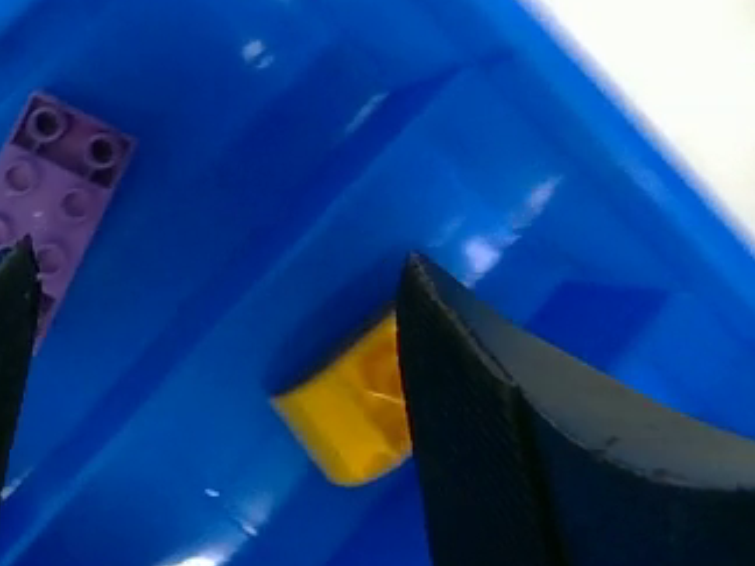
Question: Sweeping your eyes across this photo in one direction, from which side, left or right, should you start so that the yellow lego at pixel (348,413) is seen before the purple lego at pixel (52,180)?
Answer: right

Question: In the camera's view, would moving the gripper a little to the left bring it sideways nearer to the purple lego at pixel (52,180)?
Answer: yes

